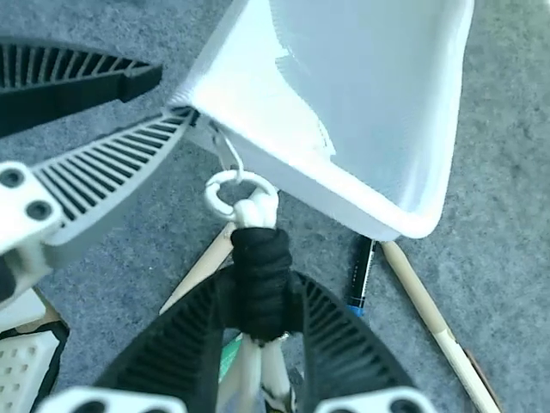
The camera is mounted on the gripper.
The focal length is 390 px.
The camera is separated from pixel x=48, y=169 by 10.4 cm.
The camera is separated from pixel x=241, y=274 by 11.4 cm.
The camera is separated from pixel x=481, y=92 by 25.9 cm.
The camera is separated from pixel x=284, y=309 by 11.6 cm.
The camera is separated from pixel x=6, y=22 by 25.1 cm.
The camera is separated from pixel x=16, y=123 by 11.4 cm.
